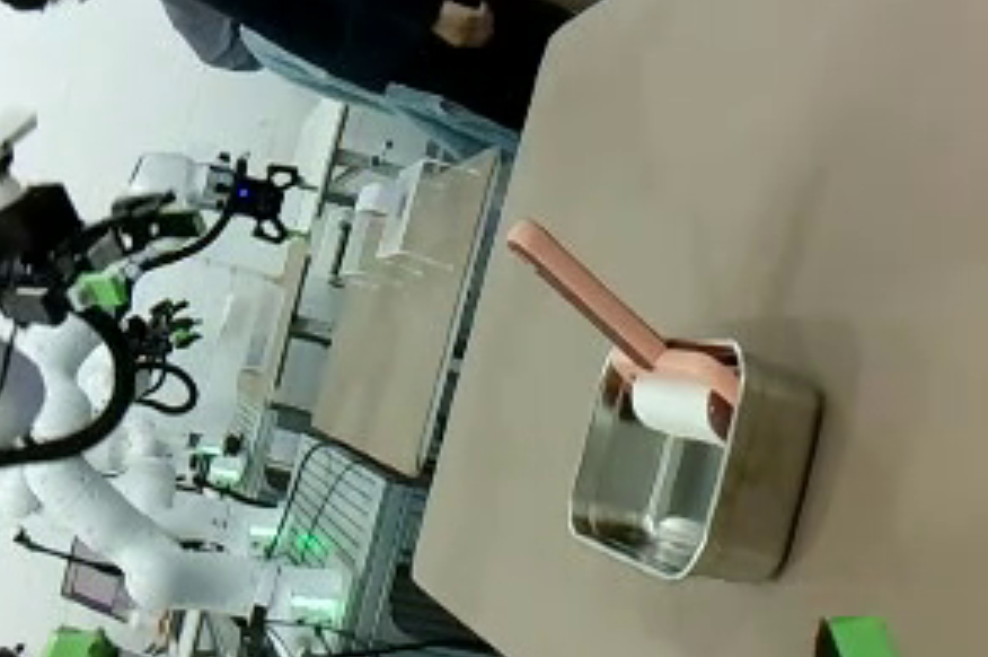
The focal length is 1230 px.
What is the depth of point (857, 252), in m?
0.625
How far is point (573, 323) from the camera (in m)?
0.995
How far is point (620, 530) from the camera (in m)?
0.749
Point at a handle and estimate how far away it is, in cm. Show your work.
Location: (566, 276)
Opposite edges: (513, 227), (659, 358)
Size in pixels = sqrt((659 - 513)^2 + (358 - 227)^2) = 196 px
Physical size ≈ 10.7 cm
Depth = focal length * physical size / size in pixels = 1230 * 10.7 / 196 = 67.1 cm
